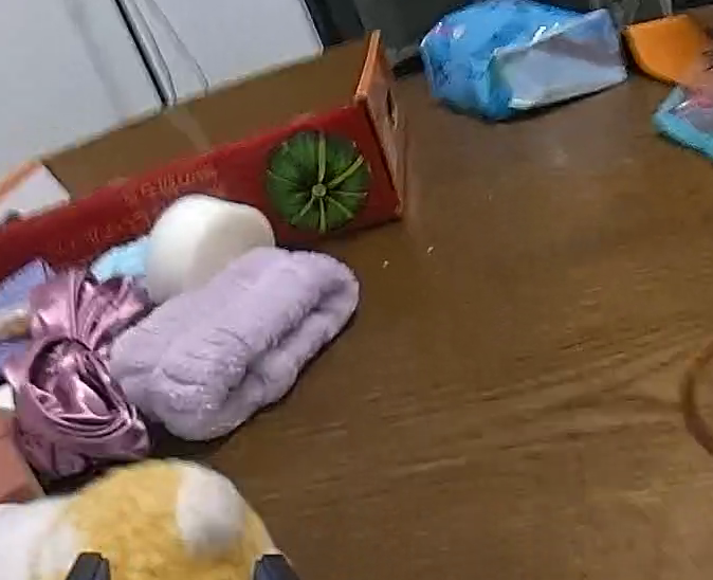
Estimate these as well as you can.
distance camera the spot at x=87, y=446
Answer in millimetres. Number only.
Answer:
278
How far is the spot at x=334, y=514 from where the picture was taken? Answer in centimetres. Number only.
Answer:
23.1
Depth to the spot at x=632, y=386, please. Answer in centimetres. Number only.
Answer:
24.1
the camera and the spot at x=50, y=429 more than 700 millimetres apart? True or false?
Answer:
False.
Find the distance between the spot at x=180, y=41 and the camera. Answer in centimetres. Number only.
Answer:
191.3
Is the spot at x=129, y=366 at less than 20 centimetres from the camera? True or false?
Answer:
False.
